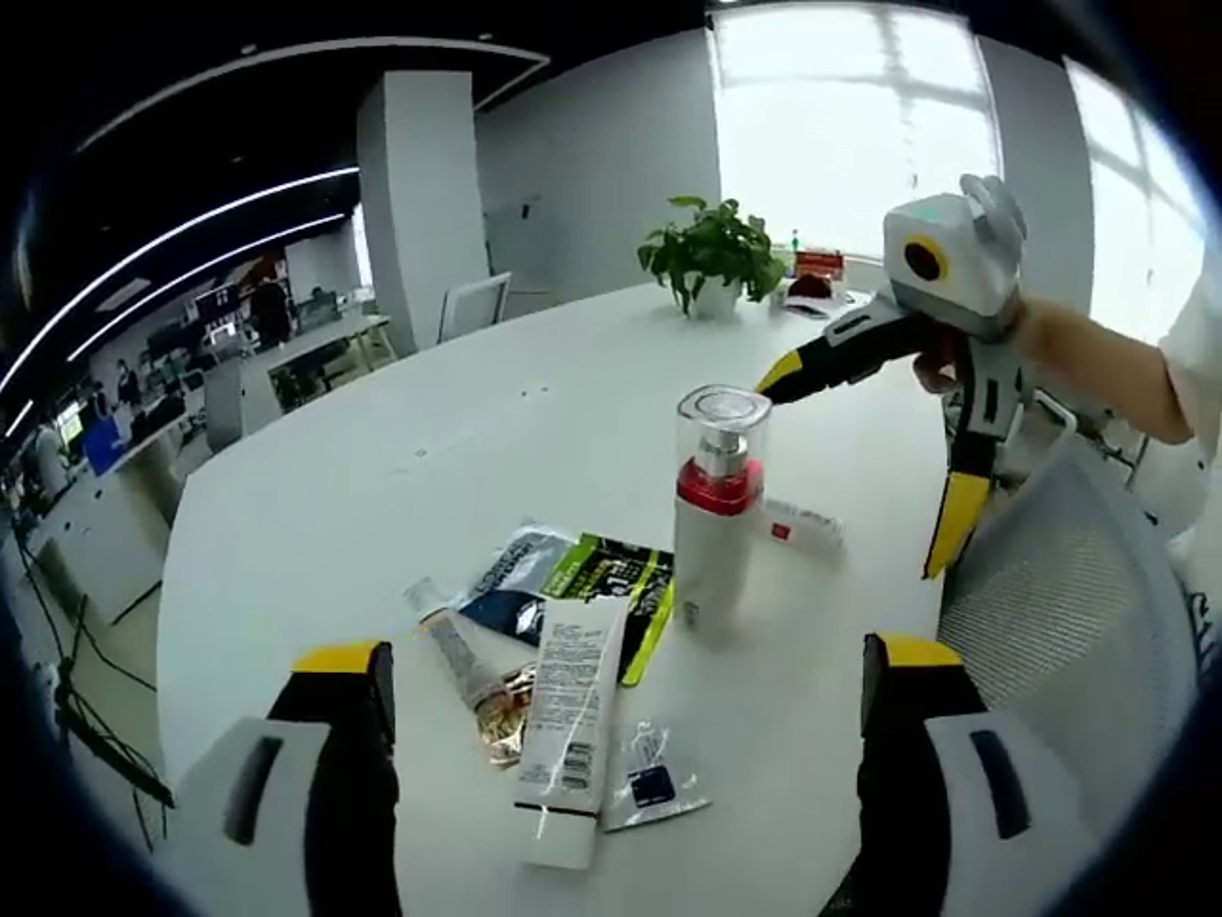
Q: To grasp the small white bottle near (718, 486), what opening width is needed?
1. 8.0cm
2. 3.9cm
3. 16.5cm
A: 2.
